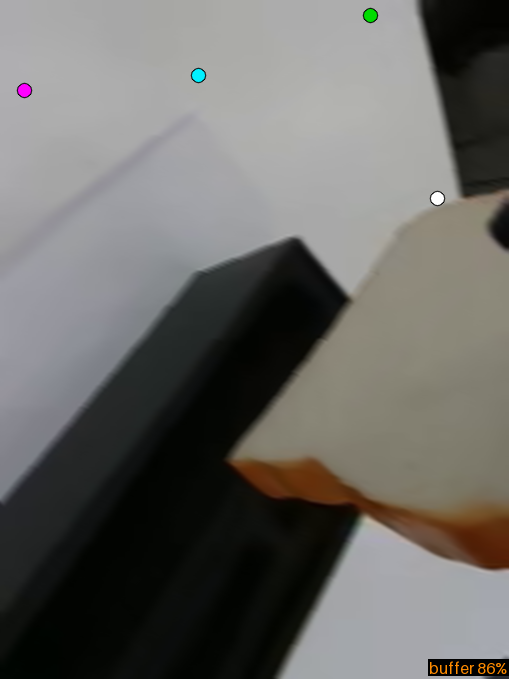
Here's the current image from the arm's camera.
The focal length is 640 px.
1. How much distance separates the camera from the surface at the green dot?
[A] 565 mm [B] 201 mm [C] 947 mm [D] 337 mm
A
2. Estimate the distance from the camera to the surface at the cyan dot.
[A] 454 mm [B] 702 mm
A
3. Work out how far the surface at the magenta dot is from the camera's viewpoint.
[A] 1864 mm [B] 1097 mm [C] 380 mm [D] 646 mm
C
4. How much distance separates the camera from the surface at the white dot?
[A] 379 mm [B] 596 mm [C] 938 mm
B
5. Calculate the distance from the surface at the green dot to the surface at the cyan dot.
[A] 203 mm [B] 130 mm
A
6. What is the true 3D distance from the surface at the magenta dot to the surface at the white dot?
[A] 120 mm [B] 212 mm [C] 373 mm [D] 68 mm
C
